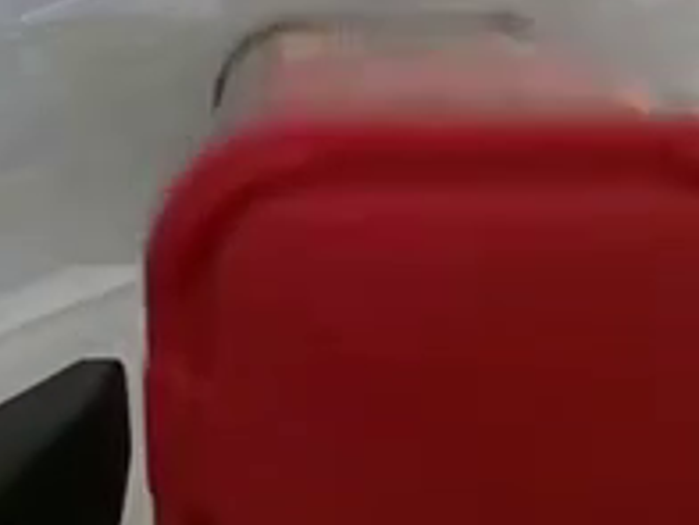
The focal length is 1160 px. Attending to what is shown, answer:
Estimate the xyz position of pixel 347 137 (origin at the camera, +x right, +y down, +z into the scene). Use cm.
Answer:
(0.0, -0.8, 7.4)

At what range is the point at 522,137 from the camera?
0.074m

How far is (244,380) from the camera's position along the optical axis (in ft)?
0.252

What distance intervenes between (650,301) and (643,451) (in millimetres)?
11

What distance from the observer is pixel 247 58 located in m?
0.149

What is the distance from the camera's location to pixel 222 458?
0.258 ft

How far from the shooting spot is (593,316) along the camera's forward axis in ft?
0.250

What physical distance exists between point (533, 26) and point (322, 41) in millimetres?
29

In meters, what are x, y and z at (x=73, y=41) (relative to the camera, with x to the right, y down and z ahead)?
(-0.036, -0.029, 0.152)

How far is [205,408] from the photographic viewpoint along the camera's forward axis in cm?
7.7

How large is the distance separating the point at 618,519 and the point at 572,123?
28 millimetres

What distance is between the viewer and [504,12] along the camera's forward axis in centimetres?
15.3

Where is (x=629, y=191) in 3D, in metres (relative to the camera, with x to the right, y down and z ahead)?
(0.018, -0.005, 0.074)

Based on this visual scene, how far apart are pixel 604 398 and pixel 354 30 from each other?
86 mm

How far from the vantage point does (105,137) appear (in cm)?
15.6

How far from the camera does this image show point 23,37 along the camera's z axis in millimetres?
152
